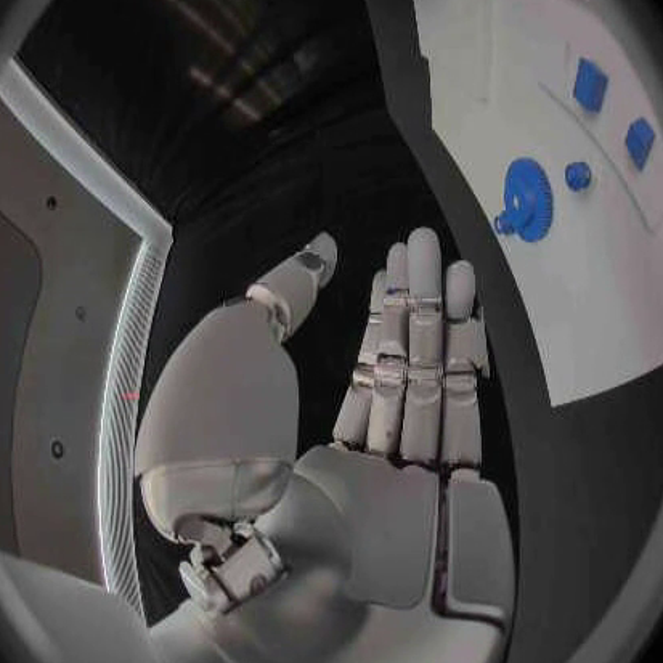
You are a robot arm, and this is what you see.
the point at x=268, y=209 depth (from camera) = 103.4 centimetres
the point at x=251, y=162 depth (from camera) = 120.4 centimetres
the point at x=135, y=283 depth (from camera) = 113.4 centimetres
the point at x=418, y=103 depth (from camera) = 29.6 centimetres
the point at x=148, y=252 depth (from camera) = 123.5 centimetres
